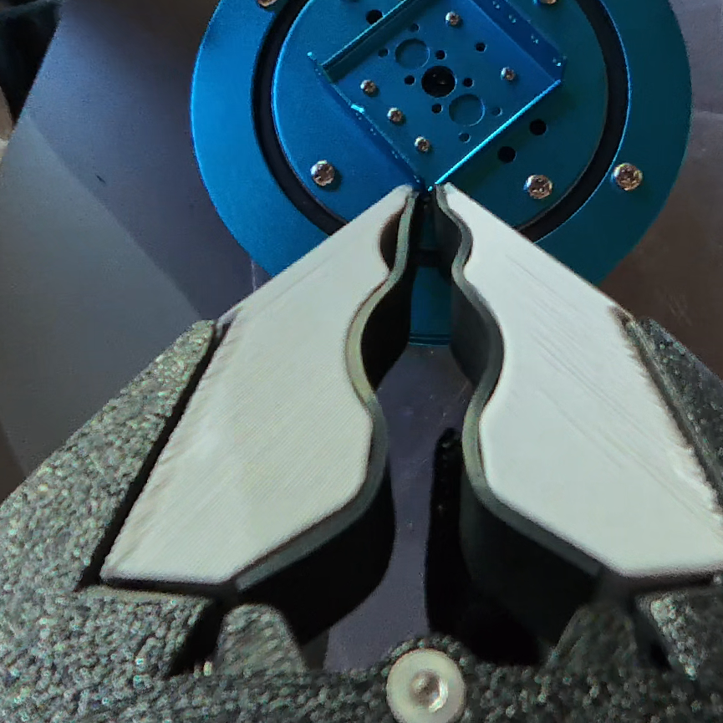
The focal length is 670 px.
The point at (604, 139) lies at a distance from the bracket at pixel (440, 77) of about 4.3 cm.
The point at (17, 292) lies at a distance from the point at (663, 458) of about 23.5 cm.
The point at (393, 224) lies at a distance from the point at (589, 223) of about 5.6 cm.
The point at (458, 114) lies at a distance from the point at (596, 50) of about 3.7 cm.
